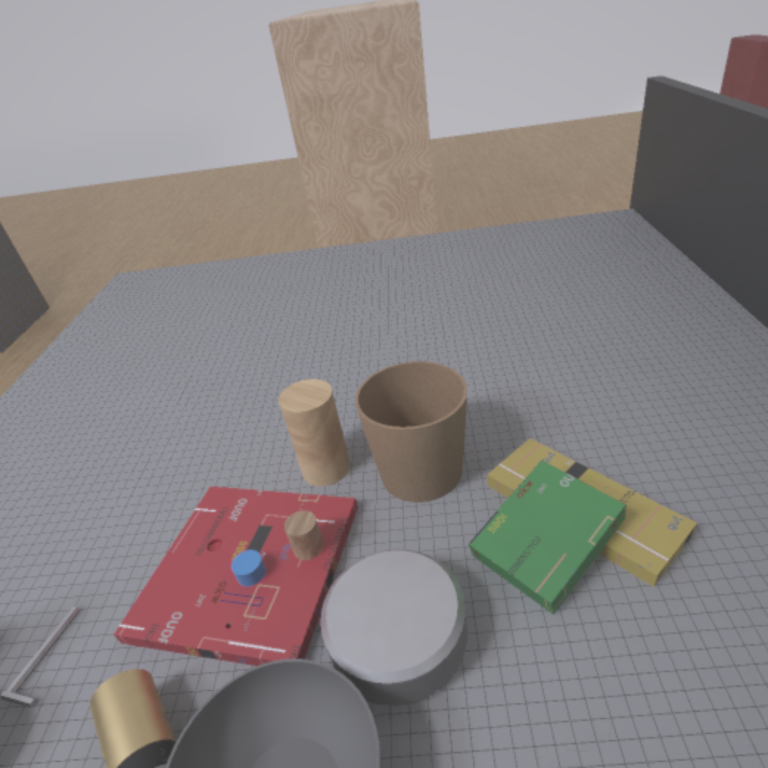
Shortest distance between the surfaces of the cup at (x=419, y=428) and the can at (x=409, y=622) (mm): 64
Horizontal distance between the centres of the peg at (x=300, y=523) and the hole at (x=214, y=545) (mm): 72
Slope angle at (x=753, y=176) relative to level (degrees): 90
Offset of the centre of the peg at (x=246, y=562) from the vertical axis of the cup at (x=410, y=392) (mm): 153
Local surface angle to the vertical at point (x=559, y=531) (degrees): 78
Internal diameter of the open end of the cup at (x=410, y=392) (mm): 78
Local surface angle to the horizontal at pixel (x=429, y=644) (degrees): 1
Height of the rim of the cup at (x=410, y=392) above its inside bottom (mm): 80
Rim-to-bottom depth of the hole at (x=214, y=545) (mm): 4
